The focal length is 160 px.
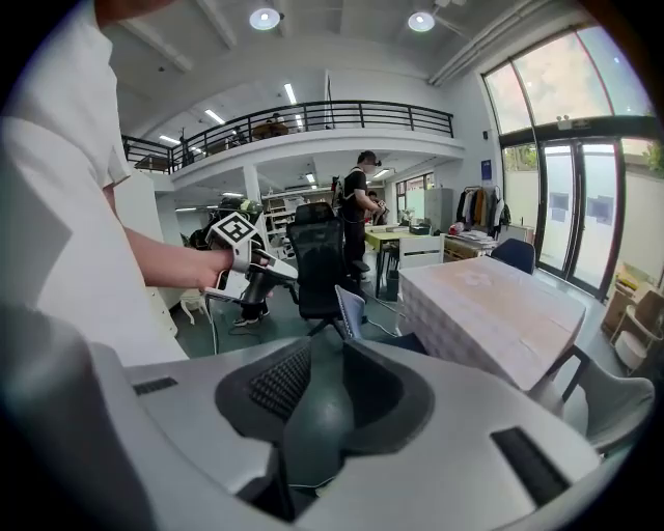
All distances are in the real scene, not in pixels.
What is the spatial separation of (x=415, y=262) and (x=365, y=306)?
0.872 meters

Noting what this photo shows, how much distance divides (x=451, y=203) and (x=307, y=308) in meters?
5.023

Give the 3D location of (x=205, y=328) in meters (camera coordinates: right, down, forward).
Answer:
(-1.540, 0.809, 1.553)

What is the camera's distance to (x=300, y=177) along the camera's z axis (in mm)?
4686

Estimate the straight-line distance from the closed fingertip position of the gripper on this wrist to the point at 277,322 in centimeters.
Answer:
174.6

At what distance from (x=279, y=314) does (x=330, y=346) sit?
0.800 metres

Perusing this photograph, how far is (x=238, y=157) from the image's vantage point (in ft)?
9.665

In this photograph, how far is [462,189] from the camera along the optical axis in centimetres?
329.4

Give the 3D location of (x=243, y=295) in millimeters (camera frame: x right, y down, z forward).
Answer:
(-159, 59, 261)

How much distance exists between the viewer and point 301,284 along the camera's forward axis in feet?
4.551

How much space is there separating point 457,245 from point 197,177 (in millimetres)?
6394

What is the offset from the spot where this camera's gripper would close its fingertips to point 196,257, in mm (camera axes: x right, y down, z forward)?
(-230, -62, 121)

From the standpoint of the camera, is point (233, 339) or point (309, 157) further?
point (309, 157)

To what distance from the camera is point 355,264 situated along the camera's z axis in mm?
1251

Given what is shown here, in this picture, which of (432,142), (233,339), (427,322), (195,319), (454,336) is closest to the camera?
(454,336)

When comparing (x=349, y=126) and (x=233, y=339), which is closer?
(x=233, y=339)

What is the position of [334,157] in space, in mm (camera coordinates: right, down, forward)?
(101, -2682, 3527)

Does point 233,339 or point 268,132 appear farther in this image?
point 268,132

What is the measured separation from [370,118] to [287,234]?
12.302ft

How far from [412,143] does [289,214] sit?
338.2 centimetres

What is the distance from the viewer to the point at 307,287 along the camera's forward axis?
1360 mm

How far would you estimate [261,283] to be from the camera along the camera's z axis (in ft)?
1.039

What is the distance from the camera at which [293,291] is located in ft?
3.960

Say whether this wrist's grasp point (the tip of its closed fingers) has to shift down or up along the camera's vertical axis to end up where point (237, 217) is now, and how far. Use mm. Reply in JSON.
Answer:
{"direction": "up", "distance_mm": 145}

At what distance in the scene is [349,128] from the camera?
2.820 meters

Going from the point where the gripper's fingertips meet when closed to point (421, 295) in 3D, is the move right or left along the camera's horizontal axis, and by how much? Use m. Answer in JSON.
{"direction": "right", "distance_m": 0.372}

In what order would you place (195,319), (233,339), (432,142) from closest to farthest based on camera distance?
(233,339) < (195,319) < (432,142)
